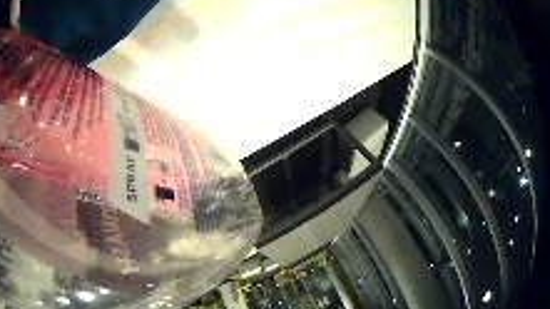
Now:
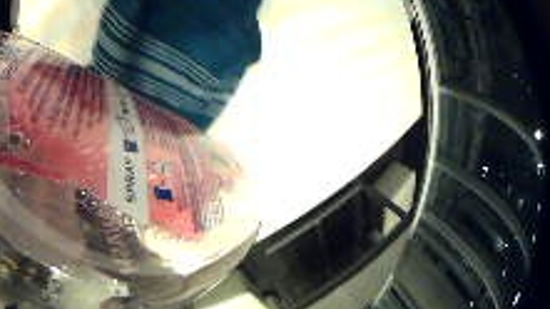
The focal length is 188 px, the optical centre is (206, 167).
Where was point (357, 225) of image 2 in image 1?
[324, 163]
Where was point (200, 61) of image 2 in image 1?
out of view
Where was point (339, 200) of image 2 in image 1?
[309, 137]
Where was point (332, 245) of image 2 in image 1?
[298, 180]
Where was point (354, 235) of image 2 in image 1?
[321, 172]
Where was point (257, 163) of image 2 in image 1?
[219, 73]
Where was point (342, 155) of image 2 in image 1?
[323, 79]
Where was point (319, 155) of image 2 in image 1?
[298, 73]
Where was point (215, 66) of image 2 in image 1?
out of view
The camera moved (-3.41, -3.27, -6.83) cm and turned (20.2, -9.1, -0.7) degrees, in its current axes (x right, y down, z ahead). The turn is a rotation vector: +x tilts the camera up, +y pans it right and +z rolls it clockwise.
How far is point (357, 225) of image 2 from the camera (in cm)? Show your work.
Match in image 1: (324, 163)
Lens distortion: too large to triangulate
Depth by eye ≈ 144.5 cm
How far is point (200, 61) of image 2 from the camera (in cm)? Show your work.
Match in image 1: out of view, so can't triangulate
Depth by eye ≈ 23.7 cm
